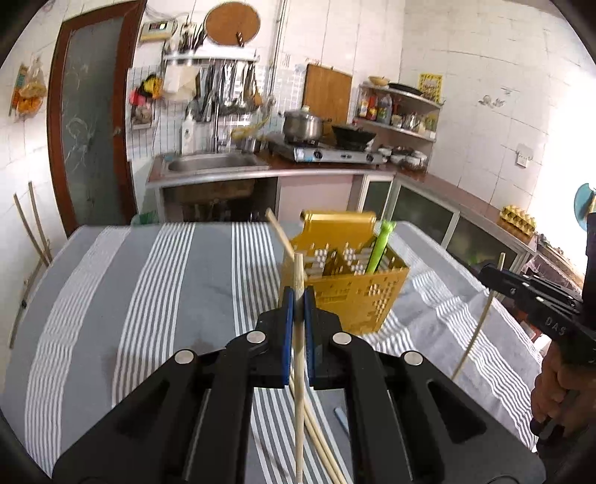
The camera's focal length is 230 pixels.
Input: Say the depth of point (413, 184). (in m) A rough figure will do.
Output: About 1.4 m.
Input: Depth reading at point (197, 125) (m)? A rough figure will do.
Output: About 1.2 m.
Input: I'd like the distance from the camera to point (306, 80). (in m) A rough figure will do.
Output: About 1.4 m.
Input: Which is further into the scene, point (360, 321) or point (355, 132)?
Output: Point (355, 132).
